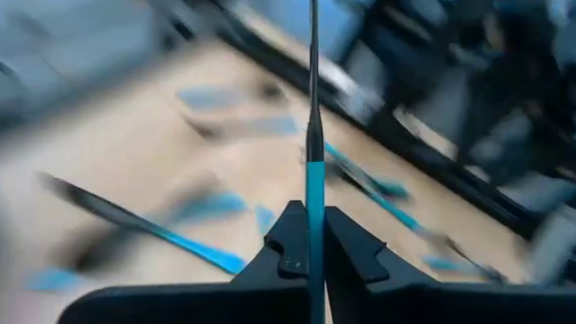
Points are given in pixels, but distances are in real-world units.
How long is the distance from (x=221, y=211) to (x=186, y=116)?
162 mm

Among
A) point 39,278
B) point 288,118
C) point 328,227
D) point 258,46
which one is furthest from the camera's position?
point 258,46

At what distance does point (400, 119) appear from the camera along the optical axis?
0.675 metres

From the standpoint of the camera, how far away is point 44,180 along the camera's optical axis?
0.331m

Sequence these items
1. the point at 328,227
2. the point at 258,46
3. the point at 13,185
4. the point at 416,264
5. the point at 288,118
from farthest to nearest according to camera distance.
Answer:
the point at 258,46
the point at 288,118
the point at 416,264
the point at 13,185
the point at 328,227

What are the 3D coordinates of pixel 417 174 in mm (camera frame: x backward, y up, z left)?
(-623, -24, -250)

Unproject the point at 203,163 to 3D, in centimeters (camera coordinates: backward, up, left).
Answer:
(-43.0, -0.2, 11.3)

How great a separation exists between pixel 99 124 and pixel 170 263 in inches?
8.00

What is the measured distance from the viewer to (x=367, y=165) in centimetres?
57.7

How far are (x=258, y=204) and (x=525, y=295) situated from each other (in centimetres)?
39.8

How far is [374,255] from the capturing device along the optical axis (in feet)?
0.229

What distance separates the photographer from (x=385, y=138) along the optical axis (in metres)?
0.635

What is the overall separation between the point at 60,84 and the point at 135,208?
212 millimetres

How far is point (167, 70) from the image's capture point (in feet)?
1.706

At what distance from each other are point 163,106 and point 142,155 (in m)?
0.099

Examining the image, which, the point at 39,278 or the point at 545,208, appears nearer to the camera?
the point at 39,278

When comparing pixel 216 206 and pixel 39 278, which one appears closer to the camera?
pixel 39 278

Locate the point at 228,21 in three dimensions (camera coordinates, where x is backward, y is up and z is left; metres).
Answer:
(-0.661, 0.287, 0.122)

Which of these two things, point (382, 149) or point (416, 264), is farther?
point (382, 149)

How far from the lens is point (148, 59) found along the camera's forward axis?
0.503 m

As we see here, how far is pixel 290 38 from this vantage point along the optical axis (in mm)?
736

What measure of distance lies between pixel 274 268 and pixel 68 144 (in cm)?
39.5

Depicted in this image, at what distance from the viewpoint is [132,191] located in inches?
14.34
